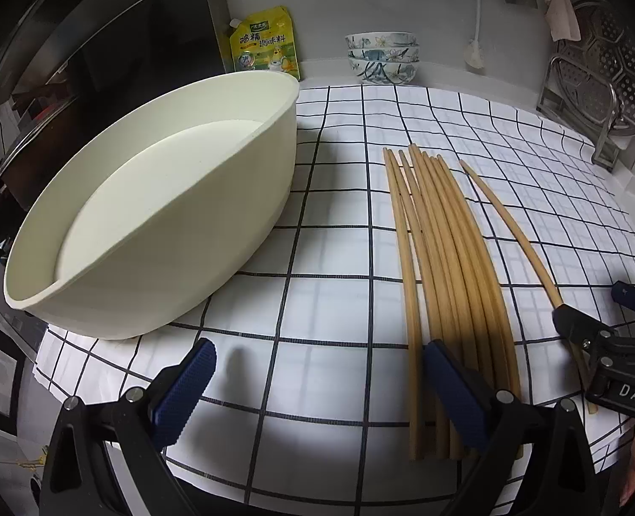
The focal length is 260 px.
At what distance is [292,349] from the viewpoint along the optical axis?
0.12 meters

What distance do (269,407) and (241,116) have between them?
0.28m

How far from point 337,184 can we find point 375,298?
103 mm

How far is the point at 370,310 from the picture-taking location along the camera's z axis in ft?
0.44

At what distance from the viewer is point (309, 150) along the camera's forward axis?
23.8 cm

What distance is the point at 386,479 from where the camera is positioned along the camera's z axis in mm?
78

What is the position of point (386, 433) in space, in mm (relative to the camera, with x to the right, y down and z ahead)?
(31, 78, 94)

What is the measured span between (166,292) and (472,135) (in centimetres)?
34.0

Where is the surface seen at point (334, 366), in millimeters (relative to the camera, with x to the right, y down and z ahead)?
(8, 52, 117)

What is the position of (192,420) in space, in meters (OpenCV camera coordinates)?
(-0.064, 0.081, 0.101)

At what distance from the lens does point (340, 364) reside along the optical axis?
117mm

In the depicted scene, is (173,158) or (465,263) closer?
(465,263)

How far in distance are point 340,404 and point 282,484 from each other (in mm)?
48

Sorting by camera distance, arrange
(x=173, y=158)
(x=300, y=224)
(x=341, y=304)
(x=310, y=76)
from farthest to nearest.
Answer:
(x=310, y=76)
(x=173, y=158)
(x=300, y=224)
(x=341, y=304)

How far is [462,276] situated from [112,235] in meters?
0.26

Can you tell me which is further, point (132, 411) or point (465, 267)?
point (465, 267)

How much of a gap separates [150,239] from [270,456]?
0.339 feet

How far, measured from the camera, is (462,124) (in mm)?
268

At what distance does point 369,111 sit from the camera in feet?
0.94

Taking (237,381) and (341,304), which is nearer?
(237,381)

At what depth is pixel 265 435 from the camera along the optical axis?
9.6 centimetres

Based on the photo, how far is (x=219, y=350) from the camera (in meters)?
0.13

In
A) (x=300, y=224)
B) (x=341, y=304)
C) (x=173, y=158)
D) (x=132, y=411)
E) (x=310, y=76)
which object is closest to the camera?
(x=132, y=411)
